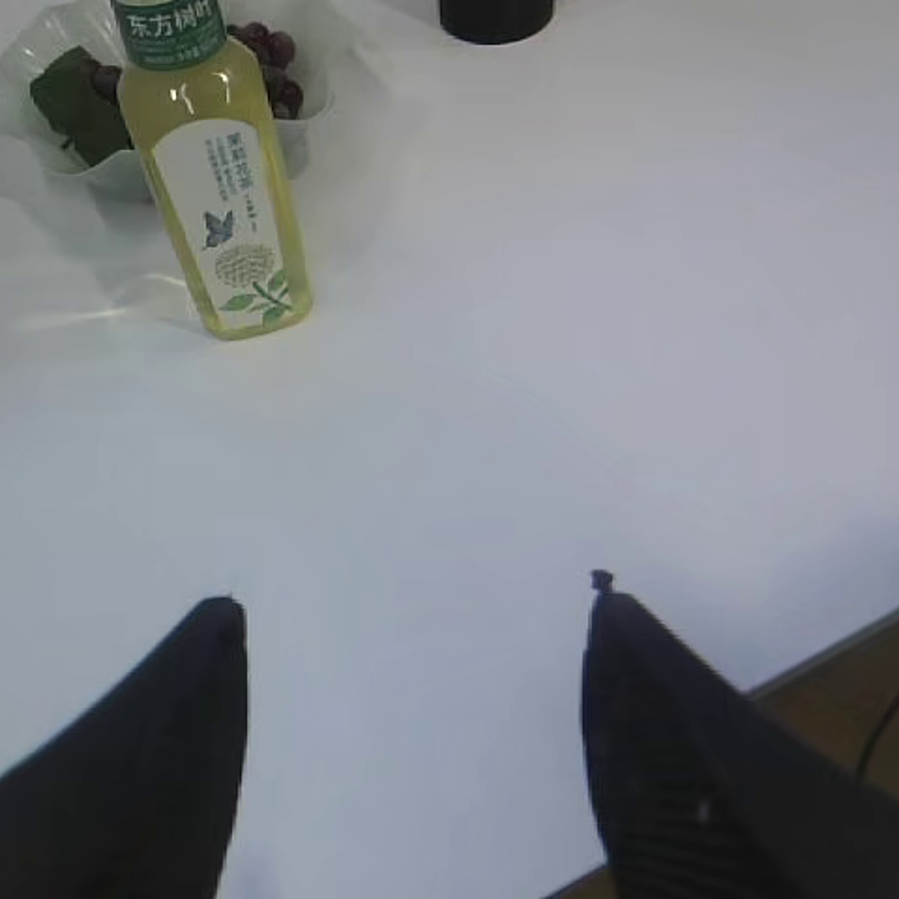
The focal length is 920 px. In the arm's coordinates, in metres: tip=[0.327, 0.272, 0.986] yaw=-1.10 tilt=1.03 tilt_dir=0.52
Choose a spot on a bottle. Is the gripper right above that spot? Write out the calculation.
Bottle: at (193, 92)
Where the gripper would land: below the picture
Gap right in the picture ≈ -0.095 m
Gap up in the picture ≈ 0.284 m
Picture right, in the arm's axes = (cos(yaw), sin(yaw)) = (cos(-1.10), sin(-1.10)) = (0.454, -0.891)
Picture up, in the arm's axes = (-sin(yaw), cos(yaw)) = (0.891, 0.454)
Move = gap right × picture right + gap up × picture up = -0.095 × (0.454, -0.891) + 0.284 × (0.891, 0.454) = (0.210, 0.214) m
New position = tip + move = (0.327, 0.272) + (0.210, 0.214) = (0.537, 0.486) m
Length of the move = √(0.210² + 0.214²) = 0.300 m
Lined up (within 0.02 m)? 0.300 ≥ 0.02, so no
